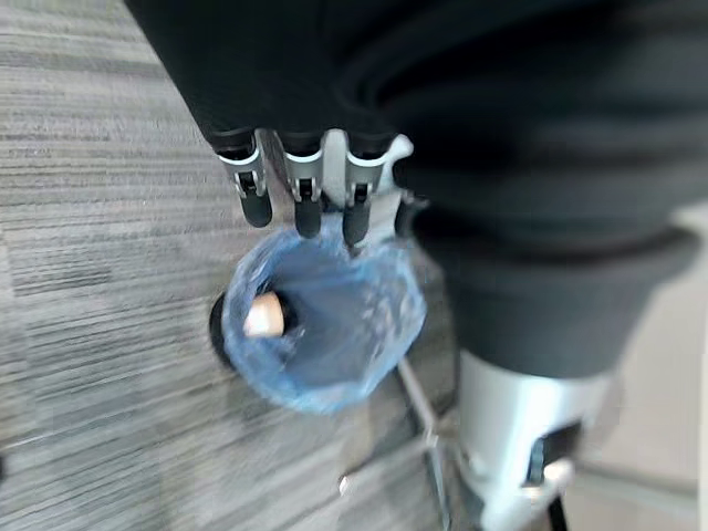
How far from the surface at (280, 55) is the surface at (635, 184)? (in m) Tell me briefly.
I get 0.07 meters.

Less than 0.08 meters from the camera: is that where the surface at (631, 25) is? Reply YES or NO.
YES.

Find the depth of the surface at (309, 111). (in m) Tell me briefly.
It's 0.09 meters away.

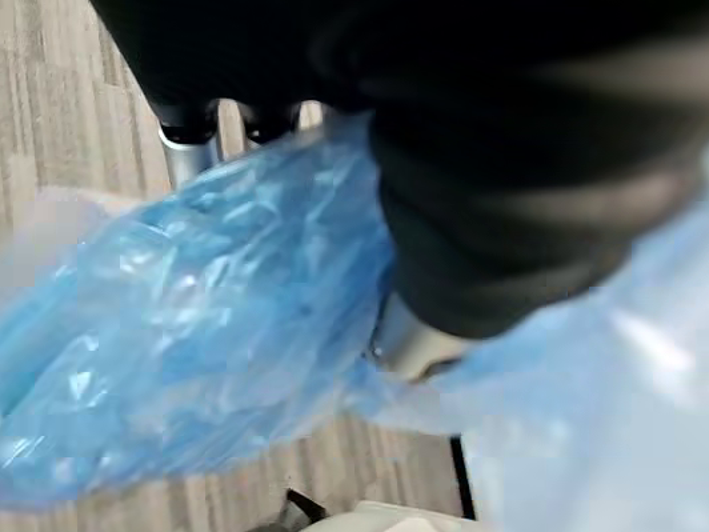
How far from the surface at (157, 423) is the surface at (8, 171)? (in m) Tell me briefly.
I get 0.57 meters.

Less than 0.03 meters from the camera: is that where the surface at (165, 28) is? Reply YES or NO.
NO.

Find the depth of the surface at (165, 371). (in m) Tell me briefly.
It's 0.10 meters away.

